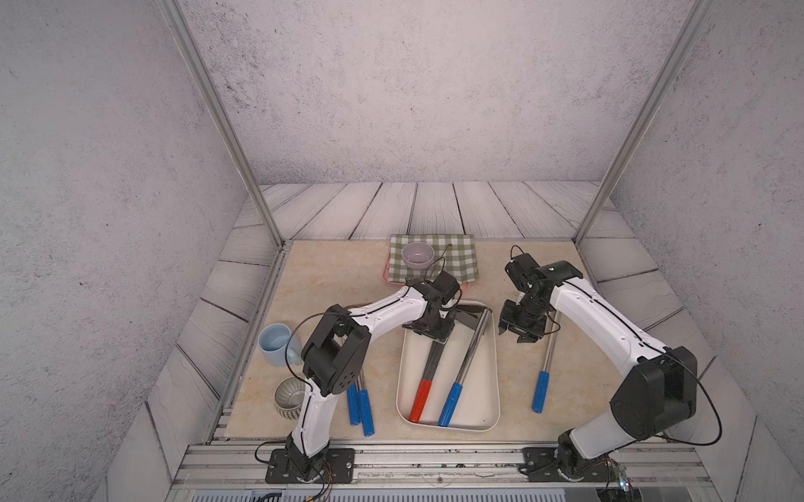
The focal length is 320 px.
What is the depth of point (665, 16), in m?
0.738
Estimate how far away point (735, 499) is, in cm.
66.9
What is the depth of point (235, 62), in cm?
80.3
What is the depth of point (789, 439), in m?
0.574
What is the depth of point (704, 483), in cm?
72.9
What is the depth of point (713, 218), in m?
0.710
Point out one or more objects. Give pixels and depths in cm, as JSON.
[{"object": "small purple bowl", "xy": [413, 254], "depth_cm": 114.0}, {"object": "aluminium base rail", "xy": [650, 465], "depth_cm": 75.9}, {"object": "metal tongs on cloth", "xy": [449, 247], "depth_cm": 118.7}]
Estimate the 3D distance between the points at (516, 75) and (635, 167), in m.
0.462
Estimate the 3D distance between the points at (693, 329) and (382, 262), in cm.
90.2
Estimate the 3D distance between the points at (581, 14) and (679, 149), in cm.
41.2
